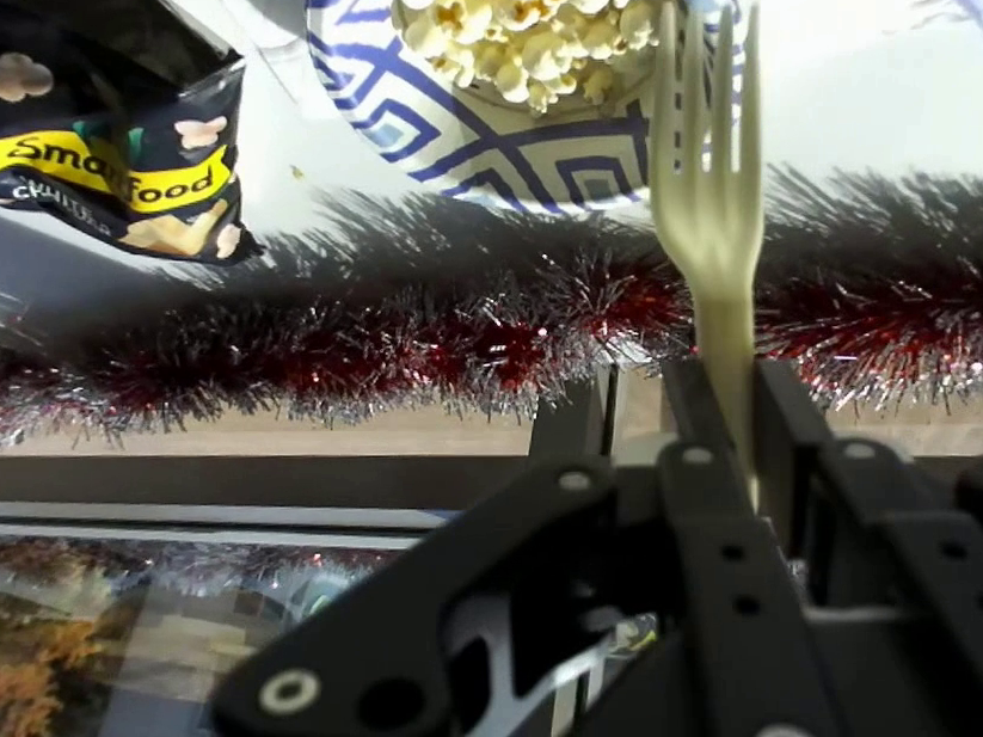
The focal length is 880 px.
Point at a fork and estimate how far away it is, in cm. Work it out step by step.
Location: (714, 235)
Edge pixels: (665, 252), (760, 251)
Span in the image = sqrt((760 - 665)**2 + (252 - 251)**2) = 95 px
Actual span ~ 1.9 cm
Depth = focal length * actual span / span in the image = 880 * 1.9 / 95 = 17.6 cm
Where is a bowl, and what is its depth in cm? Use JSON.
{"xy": [487, 146], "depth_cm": 35.6}
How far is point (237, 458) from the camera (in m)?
0.754
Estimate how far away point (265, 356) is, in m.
0.548
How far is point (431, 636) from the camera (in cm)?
9.1
